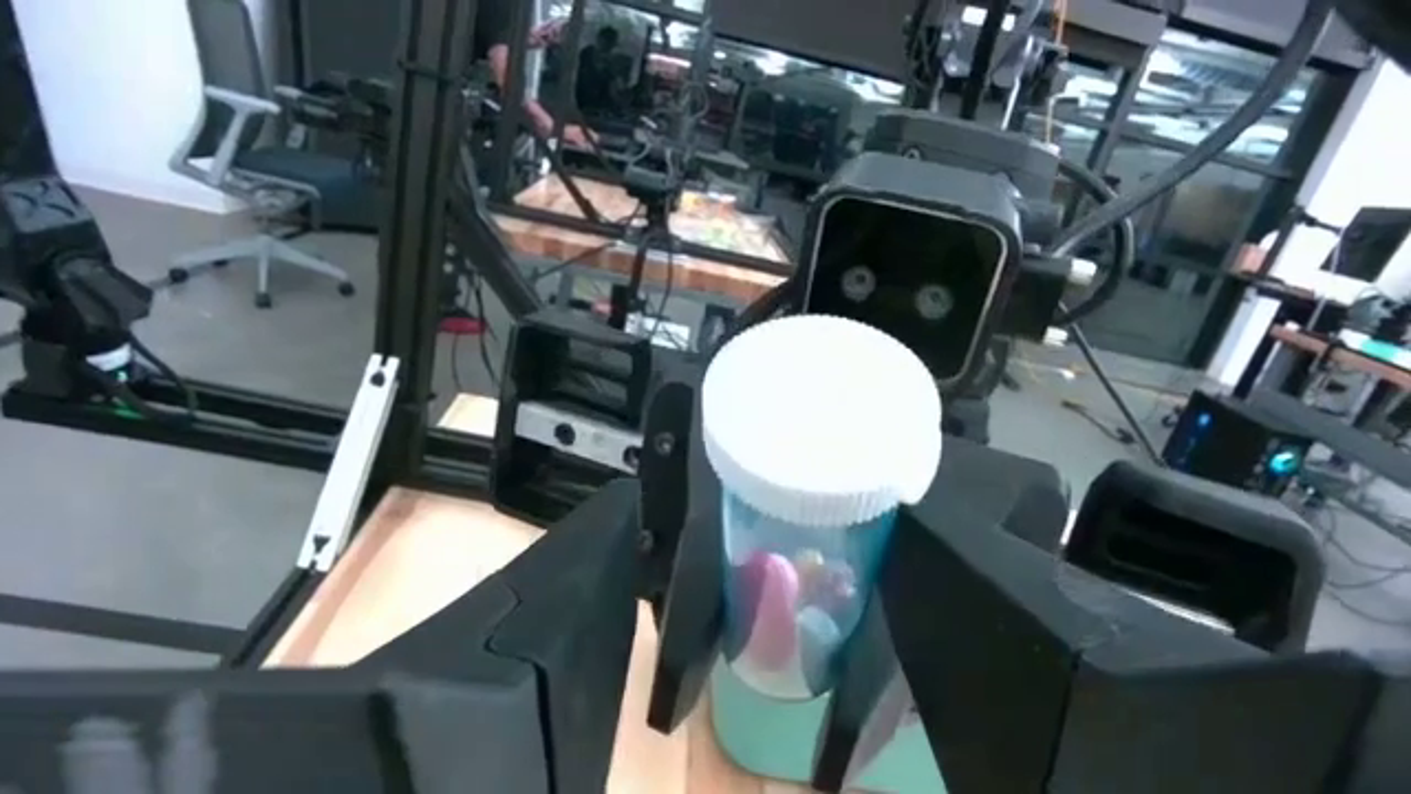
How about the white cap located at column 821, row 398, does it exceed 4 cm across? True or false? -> false
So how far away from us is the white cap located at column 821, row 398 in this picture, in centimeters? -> 8.5 cm
